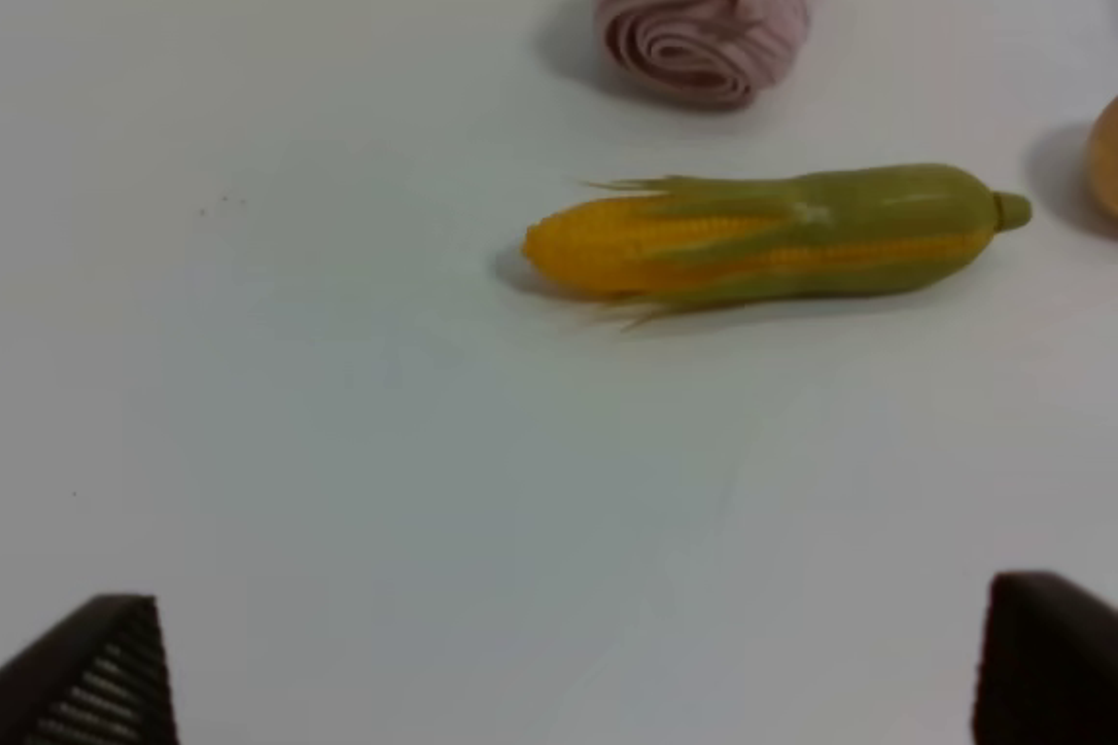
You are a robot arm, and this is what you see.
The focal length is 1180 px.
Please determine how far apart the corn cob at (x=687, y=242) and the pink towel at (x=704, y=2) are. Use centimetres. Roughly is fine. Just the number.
11

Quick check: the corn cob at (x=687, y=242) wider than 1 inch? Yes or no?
yes

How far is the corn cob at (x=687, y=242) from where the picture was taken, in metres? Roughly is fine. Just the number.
0.43

